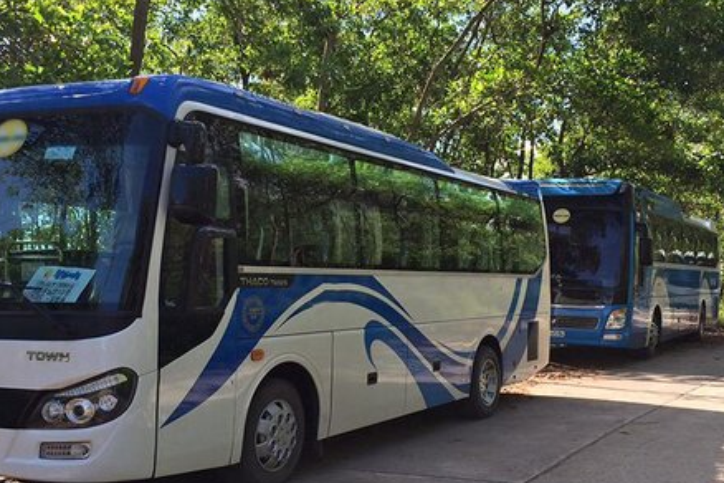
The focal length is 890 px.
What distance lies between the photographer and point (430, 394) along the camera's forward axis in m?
9.09

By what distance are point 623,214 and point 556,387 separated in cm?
405

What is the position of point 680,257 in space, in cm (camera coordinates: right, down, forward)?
(705, 35, 1959)

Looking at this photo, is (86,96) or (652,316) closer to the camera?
(86,96)

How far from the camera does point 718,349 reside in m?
20.4

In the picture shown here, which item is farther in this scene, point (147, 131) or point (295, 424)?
point (295, 424)

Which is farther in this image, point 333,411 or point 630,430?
point 630,430

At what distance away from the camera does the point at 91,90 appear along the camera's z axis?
5.87 metres

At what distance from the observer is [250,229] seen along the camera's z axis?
645 centimetres

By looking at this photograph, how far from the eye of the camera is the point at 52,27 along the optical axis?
9677 millimetres

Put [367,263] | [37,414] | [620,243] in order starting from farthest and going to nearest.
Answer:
[620,243] > [367,263] > [37,414]

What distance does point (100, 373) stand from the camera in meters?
5.27

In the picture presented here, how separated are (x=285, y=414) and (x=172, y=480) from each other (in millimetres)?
1058

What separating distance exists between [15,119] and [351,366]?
333 cm

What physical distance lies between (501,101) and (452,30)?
81.3 inches

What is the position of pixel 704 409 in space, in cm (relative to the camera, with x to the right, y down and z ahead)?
(428, 209, 1102)

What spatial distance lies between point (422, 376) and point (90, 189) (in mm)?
4340

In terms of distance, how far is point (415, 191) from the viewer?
355 inches

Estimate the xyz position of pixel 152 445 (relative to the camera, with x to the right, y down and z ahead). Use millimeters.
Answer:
(-1286, 1257, 5500)

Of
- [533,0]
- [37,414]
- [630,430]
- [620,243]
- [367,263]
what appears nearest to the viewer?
[37,414]

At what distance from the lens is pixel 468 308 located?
995cm

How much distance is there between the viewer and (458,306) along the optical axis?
972 centimetres

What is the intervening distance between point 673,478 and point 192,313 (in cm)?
416
